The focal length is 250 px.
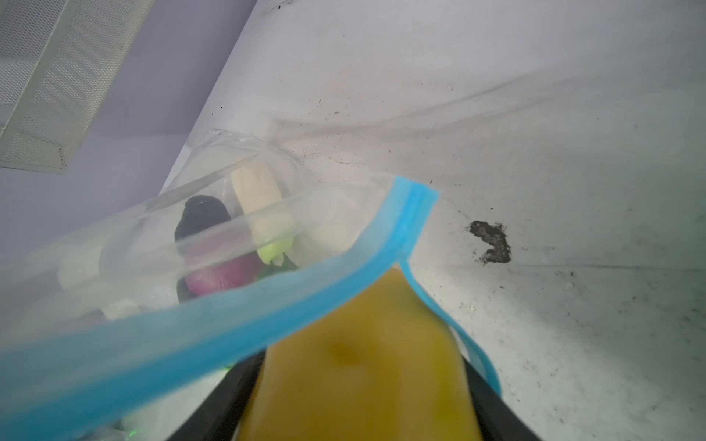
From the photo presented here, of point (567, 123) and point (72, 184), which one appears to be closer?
point (567, 123)

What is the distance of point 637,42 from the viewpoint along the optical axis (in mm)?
153

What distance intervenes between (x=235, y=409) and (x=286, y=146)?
0.902 ft

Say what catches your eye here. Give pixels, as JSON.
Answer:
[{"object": "zipper", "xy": [228, 316]}]

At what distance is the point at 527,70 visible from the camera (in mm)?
183

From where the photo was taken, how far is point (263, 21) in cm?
42.9

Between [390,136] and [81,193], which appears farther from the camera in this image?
[81,193]

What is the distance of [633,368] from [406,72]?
0.246 meters

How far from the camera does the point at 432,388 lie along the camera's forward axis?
6.6 centimetres

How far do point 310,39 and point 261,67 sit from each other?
99 millimetres

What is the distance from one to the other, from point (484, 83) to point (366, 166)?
11.3cm

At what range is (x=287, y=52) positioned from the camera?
0.363 meters

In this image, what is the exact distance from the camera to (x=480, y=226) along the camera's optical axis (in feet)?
0.568

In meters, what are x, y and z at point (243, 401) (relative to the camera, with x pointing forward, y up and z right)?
(0.072, -0.052, -0.031)

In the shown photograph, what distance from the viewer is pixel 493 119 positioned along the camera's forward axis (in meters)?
0.187

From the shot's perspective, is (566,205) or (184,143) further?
(184,143)

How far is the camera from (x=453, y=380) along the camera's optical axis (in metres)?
0.069

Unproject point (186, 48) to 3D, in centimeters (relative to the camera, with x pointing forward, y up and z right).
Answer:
(45.0, 28.1, -29.4)
